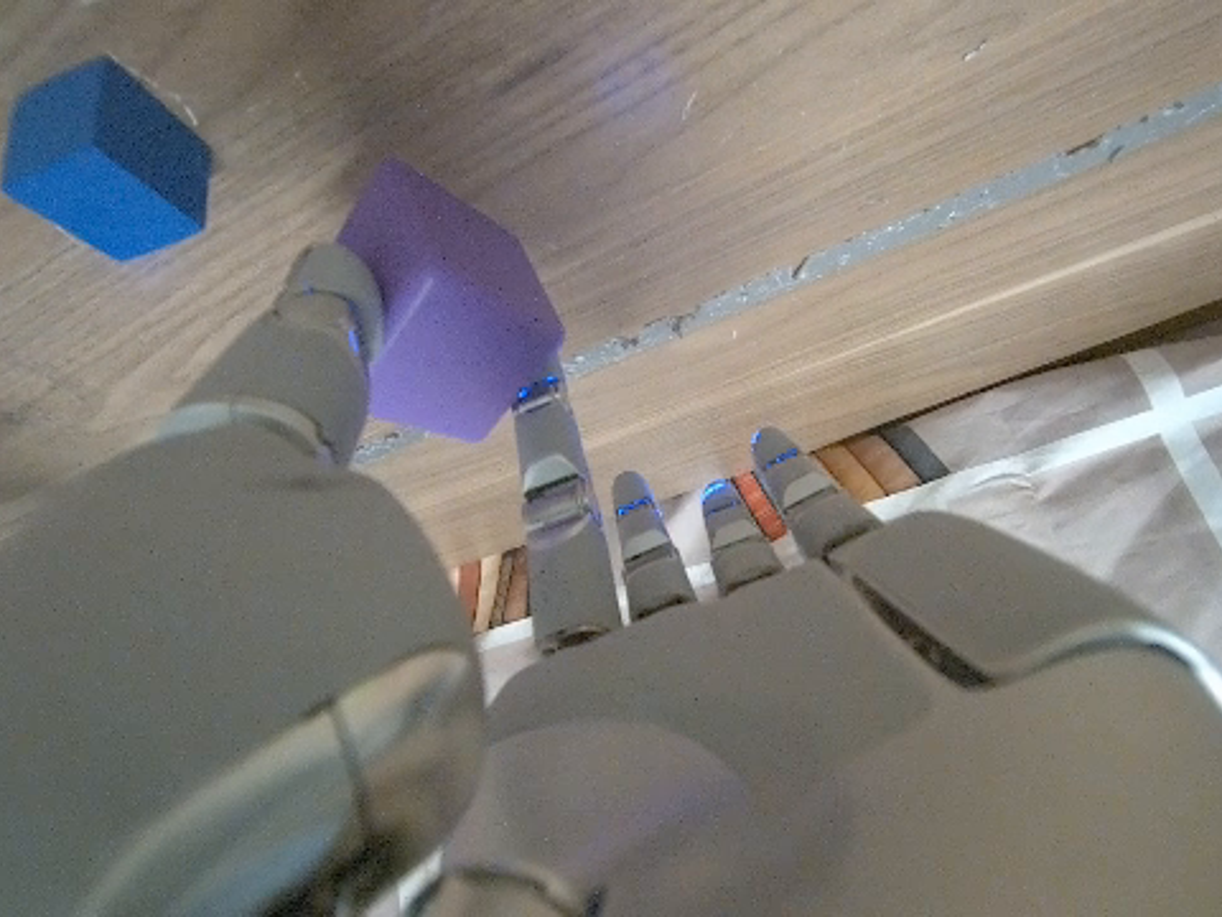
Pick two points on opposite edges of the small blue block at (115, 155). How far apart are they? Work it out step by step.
Physical size ≈ 3.5 cm
Edge pixels: (69, 232), (152, 95)
Apparent size = √((152 - 69)² + (232 - 95)²) = 160 px
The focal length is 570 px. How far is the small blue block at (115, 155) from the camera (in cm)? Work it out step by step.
Distance = focal length × physical size / apparent size = 570 × 3.5 / 160 = 12.5 cm
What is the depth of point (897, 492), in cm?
44.3
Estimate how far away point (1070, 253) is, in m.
0.289
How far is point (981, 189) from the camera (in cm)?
23.0
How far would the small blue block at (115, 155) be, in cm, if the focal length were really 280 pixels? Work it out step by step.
Distance = focal length × physical size / apparent size = 280 × 3.5 / 160 = 6.1 cm
